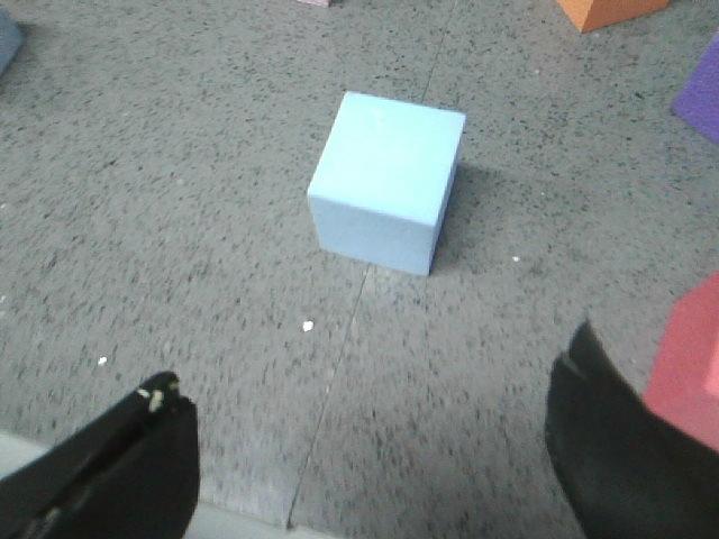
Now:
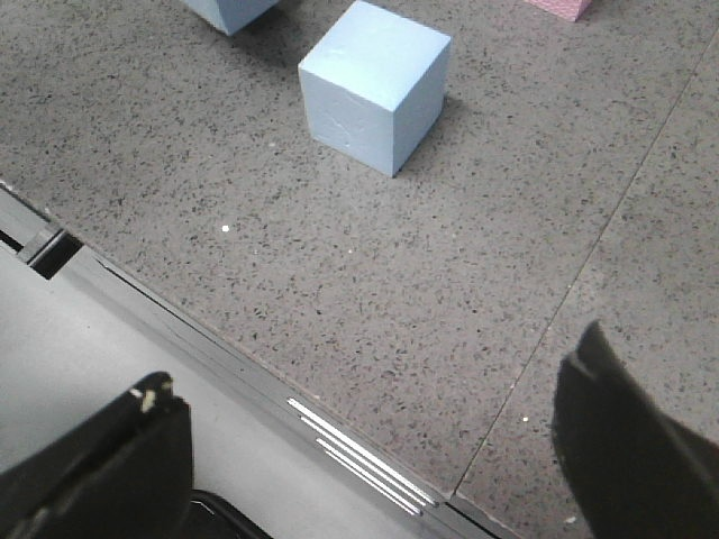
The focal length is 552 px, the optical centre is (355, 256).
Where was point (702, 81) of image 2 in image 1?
[454, 37]
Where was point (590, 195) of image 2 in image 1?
hidden
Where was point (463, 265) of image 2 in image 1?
[260, 281]
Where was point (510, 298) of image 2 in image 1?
[311, 300]
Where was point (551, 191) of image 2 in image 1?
hidden
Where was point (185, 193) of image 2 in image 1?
out of view
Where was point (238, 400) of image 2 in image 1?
hidden
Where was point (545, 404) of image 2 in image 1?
[360, 397]
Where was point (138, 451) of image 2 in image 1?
on the gripper
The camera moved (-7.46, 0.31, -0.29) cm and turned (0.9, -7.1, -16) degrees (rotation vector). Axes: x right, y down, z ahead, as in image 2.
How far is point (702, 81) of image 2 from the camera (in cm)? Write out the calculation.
Same point in image 1: (454, 37)
Lens distortion: small
Corrected for the turn = (454, 37) rotated by (-0.9, 7.1, 16) degrees = (583, 85)
Shift in x = 583 - 702 = -119 px
Pixels from centre = 583 - 355 = 228 px
Depth = (focal length × move right - pixels from centre × move ahead) / shift = (552 × (-7.46) - 228 × (-0.29)) / (-119) = (-4117.92 - (-66.12)) / (-119) = -4051.8 / (-119) = 34.0 cm
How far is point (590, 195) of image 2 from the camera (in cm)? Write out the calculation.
Same point in image 1: hidden, so can't triangulate
Depth ≈ 31.4 cm
